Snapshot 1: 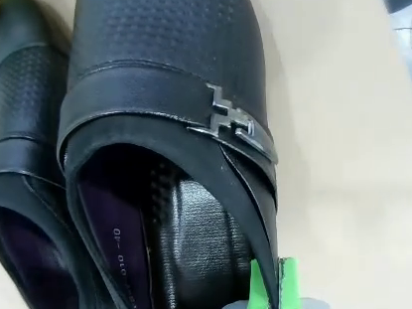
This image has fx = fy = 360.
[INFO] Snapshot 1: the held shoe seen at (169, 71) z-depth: 10.5 centimetres
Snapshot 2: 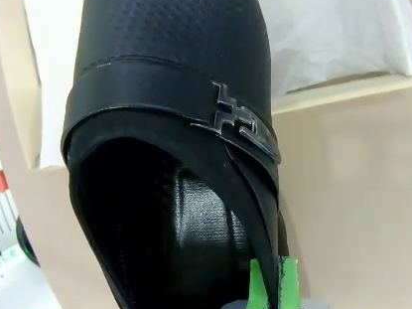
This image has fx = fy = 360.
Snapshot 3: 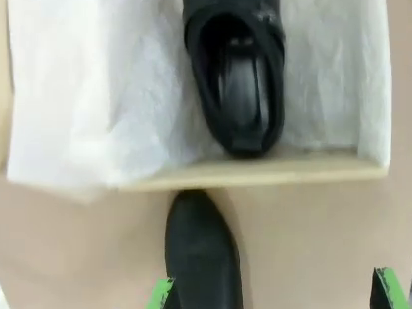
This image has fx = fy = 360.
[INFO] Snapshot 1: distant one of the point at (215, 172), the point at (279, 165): the point at (279, 165)
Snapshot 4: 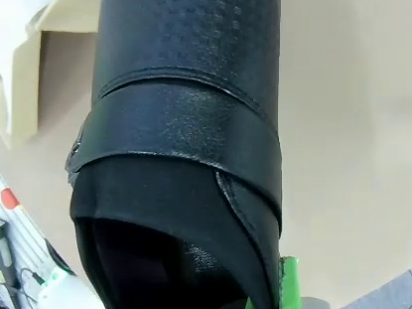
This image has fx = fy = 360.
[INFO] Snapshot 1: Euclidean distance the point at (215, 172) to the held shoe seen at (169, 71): 3.3 centimetres
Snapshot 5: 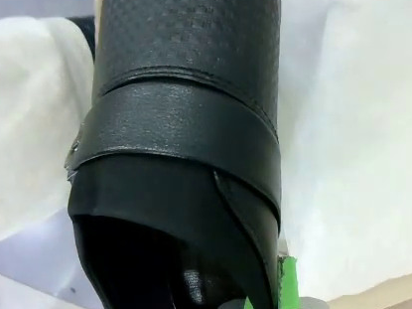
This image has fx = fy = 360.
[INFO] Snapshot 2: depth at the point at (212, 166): 9.7 centimetres
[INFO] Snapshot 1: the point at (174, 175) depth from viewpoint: 14.0 centimetres
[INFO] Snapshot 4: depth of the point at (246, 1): 11.3 centimetres
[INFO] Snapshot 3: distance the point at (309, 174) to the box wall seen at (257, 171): 3.5 centimetres
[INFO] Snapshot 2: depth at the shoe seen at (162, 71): 10.2 centimetres
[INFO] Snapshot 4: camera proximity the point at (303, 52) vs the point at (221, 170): the point at (221, 170)
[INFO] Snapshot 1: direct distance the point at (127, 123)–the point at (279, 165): 13.9 centimetres
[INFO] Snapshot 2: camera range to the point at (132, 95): 9.7 centimetres
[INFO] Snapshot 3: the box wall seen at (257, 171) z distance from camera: 24.6 centimetres
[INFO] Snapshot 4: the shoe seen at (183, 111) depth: 9.6 centimetres
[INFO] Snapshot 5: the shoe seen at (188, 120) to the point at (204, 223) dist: 2.7 centimetres
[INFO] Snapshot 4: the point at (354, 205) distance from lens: 32.1 centimetres
